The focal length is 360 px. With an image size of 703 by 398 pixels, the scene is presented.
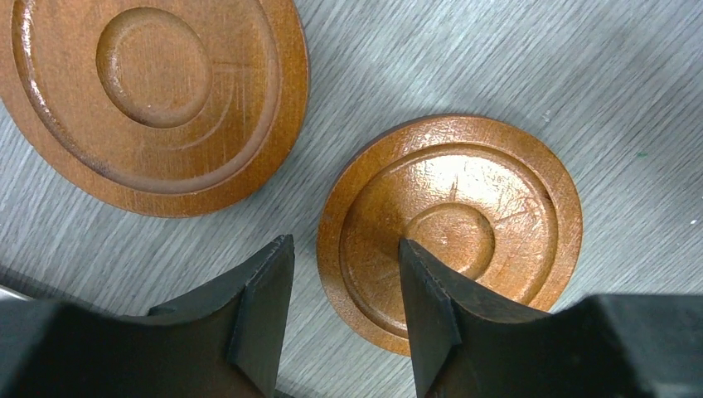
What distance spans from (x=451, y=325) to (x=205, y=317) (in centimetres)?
4.8

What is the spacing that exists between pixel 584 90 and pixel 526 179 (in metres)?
0.040

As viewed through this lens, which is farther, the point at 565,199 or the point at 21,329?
the point at 565,199

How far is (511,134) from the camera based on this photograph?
136 mm

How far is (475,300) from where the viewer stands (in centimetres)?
8.1

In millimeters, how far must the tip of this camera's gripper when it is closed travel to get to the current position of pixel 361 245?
8

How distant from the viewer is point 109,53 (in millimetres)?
126

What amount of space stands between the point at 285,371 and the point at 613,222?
0.168m

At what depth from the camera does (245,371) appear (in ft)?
0.268

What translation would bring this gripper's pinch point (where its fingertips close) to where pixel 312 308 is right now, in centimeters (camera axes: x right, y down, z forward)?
(-1.6, 3.2, 1.8)

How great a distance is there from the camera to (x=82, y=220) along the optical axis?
0.499 ft

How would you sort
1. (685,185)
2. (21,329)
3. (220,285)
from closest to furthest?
(21,329) → (220,285) → (685,185)

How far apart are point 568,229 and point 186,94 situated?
6.31 inches

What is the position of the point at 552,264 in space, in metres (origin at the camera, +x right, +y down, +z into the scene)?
(0.087, 0.027, 0.154)

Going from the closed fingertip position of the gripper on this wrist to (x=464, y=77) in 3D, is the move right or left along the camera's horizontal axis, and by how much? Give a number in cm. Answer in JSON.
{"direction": "right", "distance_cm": 4.6}

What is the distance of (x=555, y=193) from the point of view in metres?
0.143

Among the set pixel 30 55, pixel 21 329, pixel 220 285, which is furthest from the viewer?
pixel 30 55

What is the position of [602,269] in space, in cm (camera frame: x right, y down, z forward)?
(11.6, 3.1, 16.3)

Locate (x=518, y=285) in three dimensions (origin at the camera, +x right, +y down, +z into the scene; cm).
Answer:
(7.4, 3.7, 15.8)

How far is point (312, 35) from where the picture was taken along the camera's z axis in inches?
5.15

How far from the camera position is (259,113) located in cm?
13.1

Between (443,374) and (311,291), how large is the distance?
0.311 ft

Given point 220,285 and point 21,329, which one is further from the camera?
point 220,285

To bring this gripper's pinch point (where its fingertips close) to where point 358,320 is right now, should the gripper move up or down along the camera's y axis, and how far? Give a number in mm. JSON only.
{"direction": "down", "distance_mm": 37}

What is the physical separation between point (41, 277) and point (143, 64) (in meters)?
0.111

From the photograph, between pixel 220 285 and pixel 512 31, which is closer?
pixel 220 285

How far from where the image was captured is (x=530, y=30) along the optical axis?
131 mm
